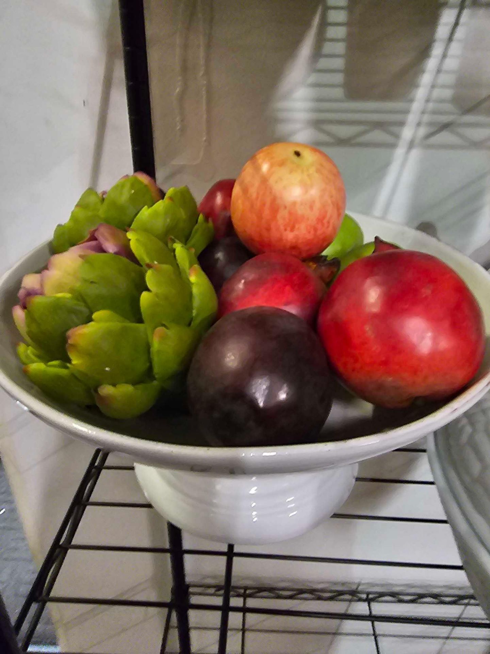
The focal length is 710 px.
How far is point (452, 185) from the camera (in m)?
0.551
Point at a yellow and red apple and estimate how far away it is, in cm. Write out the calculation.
Pixel: (288, 200)
Endpoints: (244, 242), (331, 159)
Size in the image = sqrt((331 - 244)^2 + (242 - 159)^2) = 120 px
Physical size: about 7.0 cm
Distance from the camera = focal length * physical size / size in the image = 710 * 7.0 / 120 = 41.4 cm
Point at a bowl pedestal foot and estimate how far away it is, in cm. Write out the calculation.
Pixel: (246, 501)
Endpoints: (148, 499), (344, 501)
Size in the image = sqrt((344 - 148)^2 + (501 - 499)^2) = 196 px
Physical size: about 12.0 cm
Distance from the camera = focal length * physical size / size in the image = 710 * 12.0 / 196 = 43.5 cm
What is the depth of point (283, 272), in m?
0.387
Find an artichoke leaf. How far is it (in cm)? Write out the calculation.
Pixel: (59, 383)
Endpoints: (25, 366), (93, 401)
Size in the image = sqrt((93 - 25)^2 + (401 - 366)^2) = 76 px
Physical size: about 3.9 cm
Distance from the camera = focal length * physical size / size in the image = 710 * 3.9 / 76 = 36.4 cm
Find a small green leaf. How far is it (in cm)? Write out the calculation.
Pixel: (109, 352)
Endpoints: (66, 348), (149, 356)
Size in the image = sqrt((149 - 66)^2 + (356 - 348)^2) = 83 px
Physical size: about 4.1 cm
Distance from the camera = focal length * physical size / size in the image = 710 * 4.1 / 83 = 35.1 cm
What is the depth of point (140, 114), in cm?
47.4
